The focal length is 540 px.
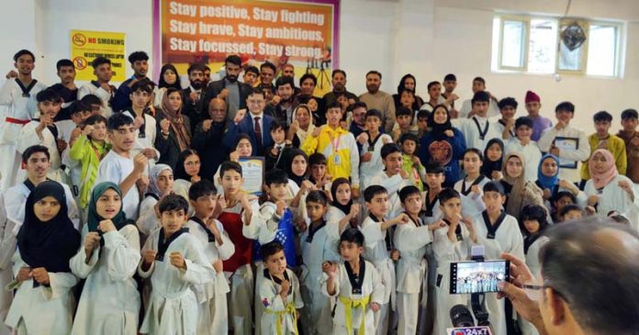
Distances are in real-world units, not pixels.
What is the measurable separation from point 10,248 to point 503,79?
25.4 ft

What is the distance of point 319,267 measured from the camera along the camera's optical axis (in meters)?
4.15

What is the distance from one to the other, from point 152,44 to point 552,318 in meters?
7.16

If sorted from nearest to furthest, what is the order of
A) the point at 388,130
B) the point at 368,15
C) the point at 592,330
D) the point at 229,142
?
the point at 592,330 → the point at 229,142 → the point at 388,130 → the point at 368,15

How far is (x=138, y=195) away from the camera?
3.88 meters

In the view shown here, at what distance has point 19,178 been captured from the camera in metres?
5.16

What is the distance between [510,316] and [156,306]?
2.81 metres

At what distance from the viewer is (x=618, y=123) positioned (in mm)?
9648

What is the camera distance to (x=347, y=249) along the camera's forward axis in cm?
391

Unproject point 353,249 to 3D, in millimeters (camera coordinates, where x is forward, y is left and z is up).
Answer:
(3910, -244, -595)

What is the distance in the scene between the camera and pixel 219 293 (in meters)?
3.81

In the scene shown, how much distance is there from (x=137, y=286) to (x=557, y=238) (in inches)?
112

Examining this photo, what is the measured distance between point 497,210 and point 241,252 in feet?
6.75

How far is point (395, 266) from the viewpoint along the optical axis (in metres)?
4.32

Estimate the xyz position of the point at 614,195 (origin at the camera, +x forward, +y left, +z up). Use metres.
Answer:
(4.98, -2.74, -0.26)

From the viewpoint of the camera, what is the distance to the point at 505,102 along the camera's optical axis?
19.8ft

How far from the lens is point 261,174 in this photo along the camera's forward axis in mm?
4227

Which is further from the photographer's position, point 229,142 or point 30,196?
point 229,142

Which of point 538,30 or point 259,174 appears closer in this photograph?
point 259,174

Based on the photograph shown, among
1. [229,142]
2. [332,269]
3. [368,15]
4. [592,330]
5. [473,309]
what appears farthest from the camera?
[368,15]

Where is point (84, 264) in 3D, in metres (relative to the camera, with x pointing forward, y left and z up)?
(3.18, 1.39, -0.58)

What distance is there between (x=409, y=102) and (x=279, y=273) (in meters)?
3.60

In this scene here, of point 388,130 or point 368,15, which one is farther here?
point 368,15
